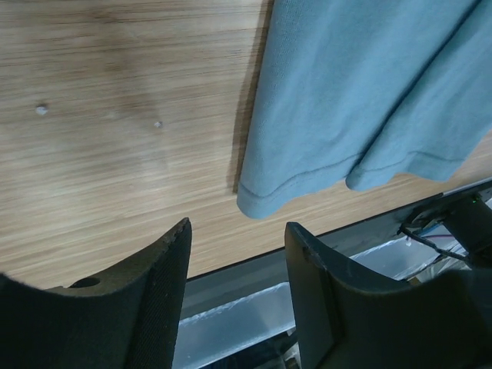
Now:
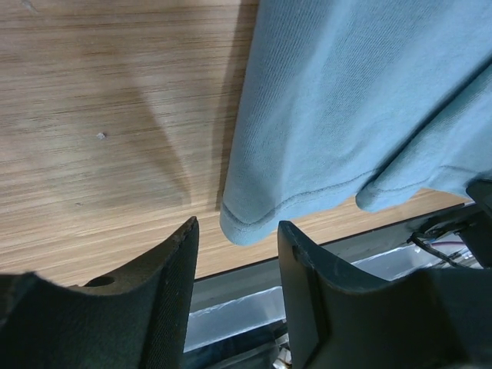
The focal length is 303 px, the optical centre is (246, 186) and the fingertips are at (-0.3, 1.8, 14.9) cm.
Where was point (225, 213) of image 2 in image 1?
[243, 191]
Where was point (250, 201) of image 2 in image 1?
[263, 177]
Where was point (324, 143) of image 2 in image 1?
[316, 128]
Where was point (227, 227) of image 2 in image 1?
[245, 203]
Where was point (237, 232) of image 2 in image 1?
[253, 206]
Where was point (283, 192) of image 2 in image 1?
[287, 171]
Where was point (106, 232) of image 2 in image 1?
[146, 214]
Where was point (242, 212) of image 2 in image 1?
[257, 187]
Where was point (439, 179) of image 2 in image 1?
[414, 164]
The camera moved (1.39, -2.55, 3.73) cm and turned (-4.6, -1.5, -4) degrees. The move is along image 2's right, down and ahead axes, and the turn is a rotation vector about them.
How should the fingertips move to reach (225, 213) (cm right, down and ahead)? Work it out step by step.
Same point in image 1: (243, 191)
Lens distortion: small
With the camera's turn undone = (243, 191) rotated by (4.6, 1.5, 4) degrees = (251, 167)
Parallax in y = 167 - 213 = -46 px
Pixels from centre = 167 - 186 = -19 px
Depth = (focal length · move down - pixels from centre · move ahead) / parallax = (303 · (-2.55) - (-19) · 3.73) / (-46) = (-772.65 - (-70.87)) / (-46) = -701.78 / (-46) = 15.3 cm
Right of the camera = (x - centre x) · depth / focal length = (225 - 246) · 15.3 / 303 = -1.1 cm
Down from the camera = (y - centre y) · depth / focal length = (213 - 186) · 15.3 / 303 = 1.4 cm
Offset = (right, down, depth) - fingertips = (-1.1, 1.4, 15.3) - (-0.3, 1.8, 14.9) = (-0.8, -0.4, 0.4) cm
Between the fingers? maybe
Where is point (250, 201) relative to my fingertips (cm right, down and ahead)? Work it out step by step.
Same point in image 1: (263, 177)
Lens distortion: small
With the camera's turn undone = (263, 177) rotated by (4.6, 1.5, 4) degrees = (273, 154)
Parallax in y = 154 - 201 = -47 px
Pixels from centre = 154 - 186 = -32 px
Depth = (focal length · move down - pixels from centre · move ahead) / parallax = (303 · (-2.55) - (-32) · 3.73) / (-47) = (-772.65 - (-119.36)) / (-47) = -653.29 / (-47) = 13.9 cm
Right of the camera = (x - centre x) · depth / focal length = (250 - 246) · 13.9 / 303 = 0.2 cm
Down from the camera = (y - centre y) · depth / focal length = (201 - 186) · 13.9 / 303 = 0.7 cm
Offset = (right, down, depth) - fingertips = (0.2, 0.7, 13.9) - (-0.3, 1.8, 14.9) = (0.5, -1.1, -1.0) cm
Between the fingers? maybe
